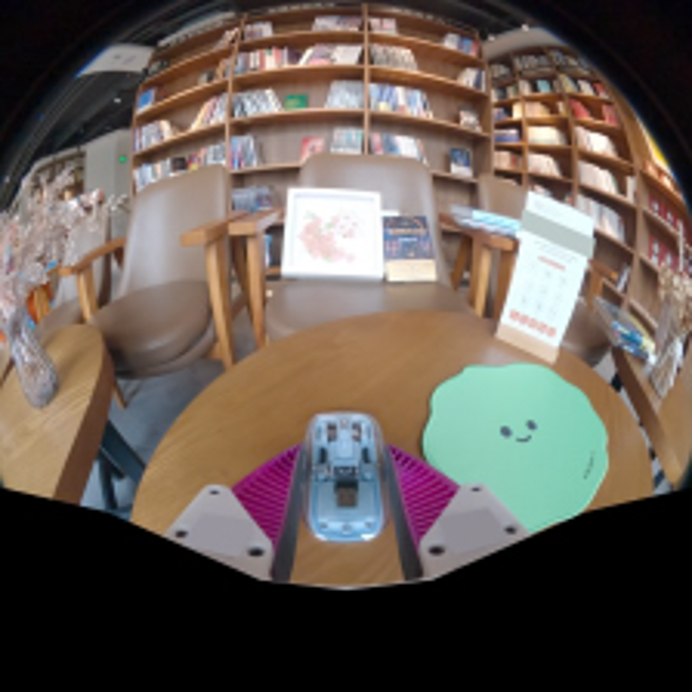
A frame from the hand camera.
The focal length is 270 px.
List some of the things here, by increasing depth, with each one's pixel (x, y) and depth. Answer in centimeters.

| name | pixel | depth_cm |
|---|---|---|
| green mouse pad | [526, 434] | 21.3 |
| white desk calendar | [554, 236] | 24.7 |
| brown leather chair | [171, 310] | 60.9 |
| white framed picture | [329, 233] | 75.8 |
| dark blue book | [406, 239] | 76.7 |
| brown leather chair | [403, 183] | 78.6 |
| dark blue book | [461, 159] | 144.6 |

